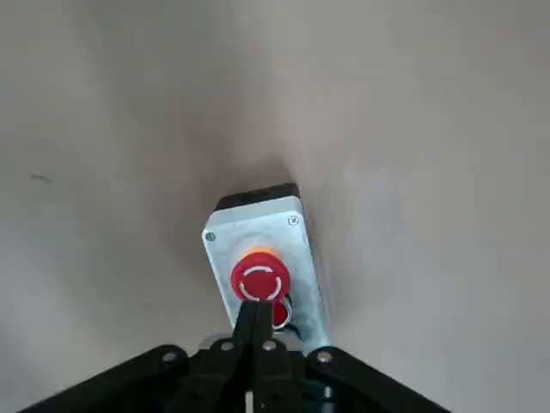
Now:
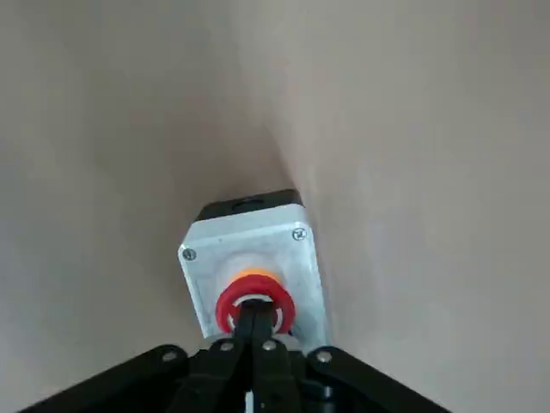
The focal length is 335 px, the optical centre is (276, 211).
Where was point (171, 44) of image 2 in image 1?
[191, 68]
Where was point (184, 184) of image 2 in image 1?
[204, 180]
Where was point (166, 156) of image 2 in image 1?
[189, 157]
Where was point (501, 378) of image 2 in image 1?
[475, 338]
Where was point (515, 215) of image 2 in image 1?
[481, 201]
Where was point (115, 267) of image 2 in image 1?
[150, 247]
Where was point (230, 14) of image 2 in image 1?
[238, 43]
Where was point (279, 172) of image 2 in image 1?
[281, 169]
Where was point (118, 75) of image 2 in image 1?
[149, 94]
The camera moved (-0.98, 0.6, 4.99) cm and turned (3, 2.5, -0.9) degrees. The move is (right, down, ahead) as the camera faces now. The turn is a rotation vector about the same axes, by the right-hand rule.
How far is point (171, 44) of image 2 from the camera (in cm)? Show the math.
Match in image 1: (191, 68)
Lens distortion: small
Corrected for the turn = (191, 68) rotated by (-3, -2.5, 0.9) degrees = (179, 85)
Disparity in y = 85 - 44 = 41 px
Pixels from centre = 85 - 211 = -126 px
Depth = (focal length * move down - pixels from centre * move ahead) / disparity = (335 * 0.6 - (-126) * 4.99) / 41 = (201 - (-628.74)) / 41 = 829.74 / 41 = 20.2 cm
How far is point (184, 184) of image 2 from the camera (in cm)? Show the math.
Match in image 1: (204, 180)
Lens distortion: small
Corrected for the turn = (204, 180) rotated by (-3, -2.5, 0.9) degrees = (189, 196)
Disparity in y = 196 - 184 = 12 px
Pixels from centre = 196 - 211 = -15 px
Depth = (focal length * move down - pixels from centre * move ahead) / disparity = (335 * 0.6 - (-15) * 4.99) / 12 = (201 - (-74.85)) / 12 = 275.85 / 12 = 23.0 cm
